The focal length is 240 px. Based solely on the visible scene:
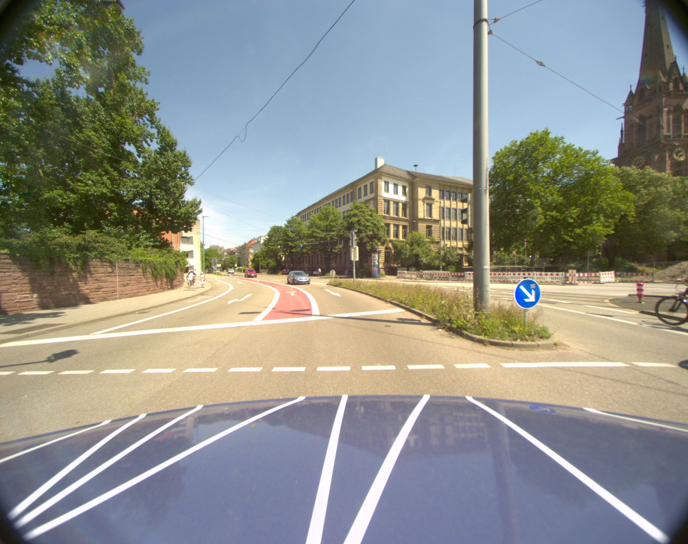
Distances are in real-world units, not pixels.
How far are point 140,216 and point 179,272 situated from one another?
652 cm

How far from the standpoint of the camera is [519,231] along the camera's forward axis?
3701cm

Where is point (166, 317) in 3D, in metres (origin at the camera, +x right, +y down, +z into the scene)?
(-7.10, 1.70, 9.60)

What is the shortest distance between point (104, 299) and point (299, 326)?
1270 cm

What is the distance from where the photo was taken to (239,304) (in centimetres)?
1274

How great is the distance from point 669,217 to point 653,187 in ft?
16.6

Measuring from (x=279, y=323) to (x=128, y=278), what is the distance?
12.7 metres

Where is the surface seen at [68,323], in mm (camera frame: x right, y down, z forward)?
(-9542, 1688, 8337)

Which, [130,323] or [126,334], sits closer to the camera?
[126,334]

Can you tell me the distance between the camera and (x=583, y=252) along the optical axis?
33.8 metres

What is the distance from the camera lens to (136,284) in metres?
15.2

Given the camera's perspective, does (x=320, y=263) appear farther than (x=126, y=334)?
Yes

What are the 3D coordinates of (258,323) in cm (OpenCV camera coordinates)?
(-283, 157, 787)

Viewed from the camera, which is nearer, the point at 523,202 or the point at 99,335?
the point at 99,335

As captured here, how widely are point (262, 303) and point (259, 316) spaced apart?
12.2 feet

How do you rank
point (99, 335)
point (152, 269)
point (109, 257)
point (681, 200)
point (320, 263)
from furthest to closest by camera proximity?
point (320, 263) → point (681, 200) → point (152, 269) → point (109, 257) → point (99, 335)

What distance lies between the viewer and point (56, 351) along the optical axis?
5.69 m

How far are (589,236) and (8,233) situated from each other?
63305 mm

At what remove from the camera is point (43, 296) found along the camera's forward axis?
1013 centimetres

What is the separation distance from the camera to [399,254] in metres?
45.0

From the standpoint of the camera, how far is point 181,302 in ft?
47.2

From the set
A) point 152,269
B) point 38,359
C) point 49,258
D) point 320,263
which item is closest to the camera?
point 38,359

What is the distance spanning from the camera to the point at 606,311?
29.2 ft
